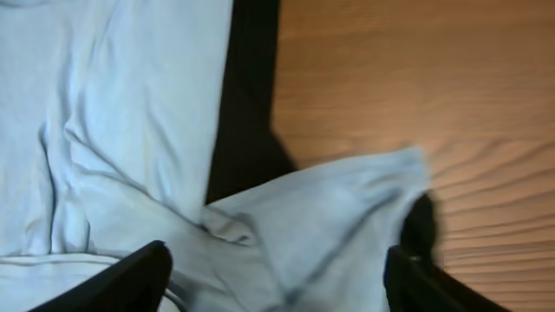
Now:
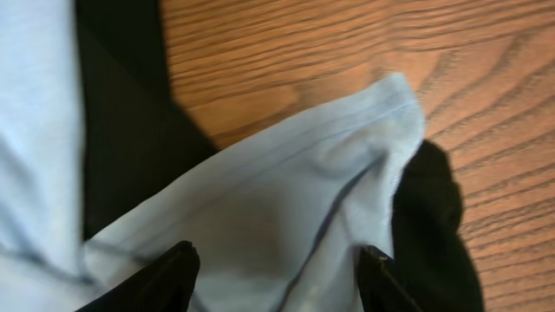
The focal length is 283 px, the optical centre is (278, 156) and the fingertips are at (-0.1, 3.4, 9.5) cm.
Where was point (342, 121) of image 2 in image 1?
[375, 168]
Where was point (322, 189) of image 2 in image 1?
[356, 206]
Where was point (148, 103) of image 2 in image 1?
[261, 130]
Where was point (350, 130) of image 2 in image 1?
[380, 174]
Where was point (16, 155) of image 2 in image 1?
[171, 143]
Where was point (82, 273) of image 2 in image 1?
[201, 223]
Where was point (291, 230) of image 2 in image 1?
[336, 225]
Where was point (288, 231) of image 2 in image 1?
[333, 225]
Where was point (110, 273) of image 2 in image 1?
[219, 226]
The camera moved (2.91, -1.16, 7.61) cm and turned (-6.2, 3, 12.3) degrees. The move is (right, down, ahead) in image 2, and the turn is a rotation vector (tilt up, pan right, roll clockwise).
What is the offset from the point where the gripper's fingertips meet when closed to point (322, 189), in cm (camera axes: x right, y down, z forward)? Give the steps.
Match in image 1: (356, 206)
Lens distortion: small
Corrected for the turn = (356, 206) rotated by (6.2, -3, -12.3) degrees = (345, 159)
Parallax in y = 159 - 189 = -30 px
Pixels from centre = 159 - 156 = 3 px
Depth = (focal length * move down - pixels from centre * move ahead) / parallax = (283 * (-1.16) - 3 * 7.61) / (-30) = (-328.28 - 22.83) / (-30) = -351.11 / (-30) = 11.7 cm
Right of the camera = (x - centre x) * depth / focal length = (322 - 278) * 11.7 / 283 = 1.8 cm
Down from the camera = (y - centre y) * depth / focal length = (189 - 156) * 11.7 / 283 = 1.4 cm
Offset = (right, down, depth) - fingertips = (1.8, 1.4, 11.7) - (-0.1, 3.4, 9.5) = (1.9, -2.0, 2.2) cm
Between the fingers? no
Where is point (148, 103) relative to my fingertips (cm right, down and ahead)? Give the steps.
Match in image 1: (261, 130)
Lens distortion: small
Corrected for the turn = (261, 130) rotated by (6.2, -3, -12.3) degrees = (237, 105)
Parallax in x = 237 - 148 = 89 px
Pixels from centre = 237 - 278 = -41 px
Depth = (focal length * move right - pixels from centre * move ahead) / parallax = (283 * 2.91 - (-41) * 7.61) / 89 = (823.53 - (-312.01)) / 89 = 1135.54 / 89 = 12.8 cm
Right of the camera = (x - centre x) * depth / focal length = (148 - 278) * 12.8 / 283 = -5.9 cm
Down from the camera = (y - centre y) * depth / focal length = (103 - 156) * 12.8 / 283 = -2.4 cm
Offset = (right, down, depth) - fingertips = (-5.9, -2.4, 12.8) - (-0.1, 3.4, 9.5) = (-5.8, -5.8, 3.3) cm
Between the fingers? no
